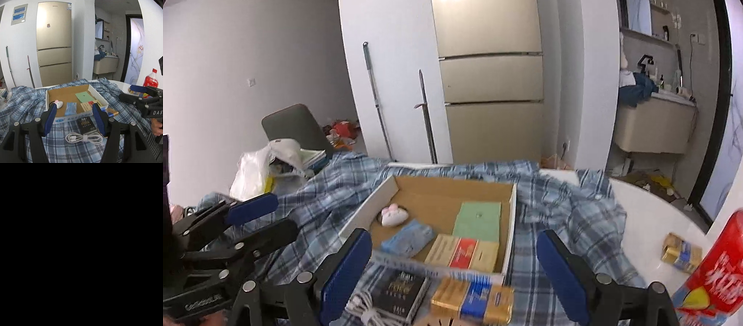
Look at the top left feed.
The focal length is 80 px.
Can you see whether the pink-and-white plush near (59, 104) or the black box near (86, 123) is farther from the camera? The pink-and-white plush
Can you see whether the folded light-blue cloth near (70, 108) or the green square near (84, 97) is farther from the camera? The green square
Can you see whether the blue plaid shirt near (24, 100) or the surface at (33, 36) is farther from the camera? The surface at (33, 36)
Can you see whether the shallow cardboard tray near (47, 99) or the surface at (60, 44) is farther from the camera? The surface at (60, 44)
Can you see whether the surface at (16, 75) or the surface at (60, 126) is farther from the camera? The surface at (16, 75)
